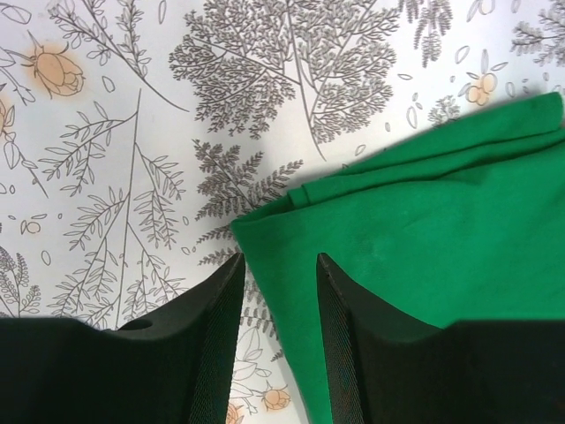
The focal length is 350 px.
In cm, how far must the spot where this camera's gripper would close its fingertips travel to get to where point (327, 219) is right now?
3.6

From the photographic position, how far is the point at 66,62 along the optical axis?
14.6cm

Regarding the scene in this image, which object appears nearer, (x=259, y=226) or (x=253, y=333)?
(x=259, y=226)

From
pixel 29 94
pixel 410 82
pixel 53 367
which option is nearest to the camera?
pixel 53 367

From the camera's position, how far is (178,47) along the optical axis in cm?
15.2

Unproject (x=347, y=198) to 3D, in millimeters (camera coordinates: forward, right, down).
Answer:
(170, 32, -9)

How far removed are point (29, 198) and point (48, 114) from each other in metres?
0.04

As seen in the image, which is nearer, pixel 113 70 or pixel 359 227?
pixel 113 70

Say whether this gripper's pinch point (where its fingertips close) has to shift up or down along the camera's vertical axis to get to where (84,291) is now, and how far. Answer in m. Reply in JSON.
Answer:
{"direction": "down", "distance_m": 0.020}

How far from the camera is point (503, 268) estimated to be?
0.630 feet

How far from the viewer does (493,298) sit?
0.20 m

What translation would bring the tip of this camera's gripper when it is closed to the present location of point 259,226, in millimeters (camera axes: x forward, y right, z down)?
(21, -10, -14)

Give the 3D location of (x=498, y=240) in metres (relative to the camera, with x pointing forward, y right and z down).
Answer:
(0.186, 0.117, 0.013)

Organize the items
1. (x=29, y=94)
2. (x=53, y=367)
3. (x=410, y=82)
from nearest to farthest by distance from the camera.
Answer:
(x=53, y=367) → (x=29, y=94) → (x=410, y=82)

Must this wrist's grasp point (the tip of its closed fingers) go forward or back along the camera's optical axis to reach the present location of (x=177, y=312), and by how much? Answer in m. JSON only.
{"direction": "back", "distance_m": 0.066}

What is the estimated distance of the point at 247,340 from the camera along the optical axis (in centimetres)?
20.9

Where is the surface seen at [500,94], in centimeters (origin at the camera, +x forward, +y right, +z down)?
(18.4, 11.7, -6.5)

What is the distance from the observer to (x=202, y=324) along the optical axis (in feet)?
0.25

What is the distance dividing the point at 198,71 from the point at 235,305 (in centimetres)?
10.6

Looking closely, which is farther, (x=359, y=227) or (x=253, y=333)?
(x=253, y=333)

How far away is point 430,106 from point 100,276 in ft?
0.64

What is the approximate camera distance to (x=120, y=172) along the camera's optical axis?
0.17m

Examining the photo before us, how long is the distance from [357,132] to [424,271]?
0.08 metres

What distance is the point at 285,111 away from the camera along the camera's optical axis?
6.64 inches

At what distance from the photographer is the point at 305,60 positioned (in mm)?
162

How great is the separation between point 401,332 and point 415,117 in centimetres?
14.2
